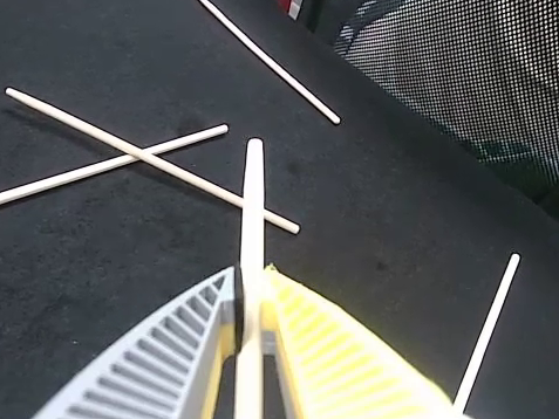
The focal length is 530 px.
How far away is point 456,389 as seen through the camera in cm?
30.8

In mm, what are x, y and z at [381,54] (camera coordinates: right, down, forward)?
(113, -173, 586)

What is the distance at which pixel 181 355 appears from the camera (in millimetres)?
101

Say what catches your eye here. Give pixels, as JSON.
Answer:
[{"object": "single chopstick", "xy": [253, 203]}]

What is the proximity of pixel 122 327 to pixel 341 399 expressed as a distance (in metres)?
0.19

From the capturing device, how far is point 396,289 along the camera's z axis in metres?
0.34

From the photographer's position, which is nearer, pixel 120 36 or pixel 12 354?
pixel 12 354

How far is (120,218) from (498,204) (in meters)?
0.31

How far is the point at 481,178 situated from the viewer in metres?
0.46

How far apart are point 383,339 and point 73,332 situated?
0.552 ft

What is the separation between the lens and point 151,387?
0.09 meters

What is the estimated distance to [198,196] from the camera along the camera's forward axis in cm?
33.2

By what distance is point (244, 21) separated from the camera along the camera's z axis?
19.41 inches

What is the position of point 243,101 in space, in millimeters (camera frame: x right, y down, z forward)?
(-29, -85, 414)

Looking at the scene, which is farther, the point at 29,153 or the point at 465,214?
the point at 465,214

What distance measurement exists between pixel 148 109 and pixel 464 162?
0.28 m

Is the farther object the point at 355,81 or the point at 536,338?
the point at 355,81

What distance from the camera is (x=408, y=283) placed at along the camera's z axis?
1.142ft
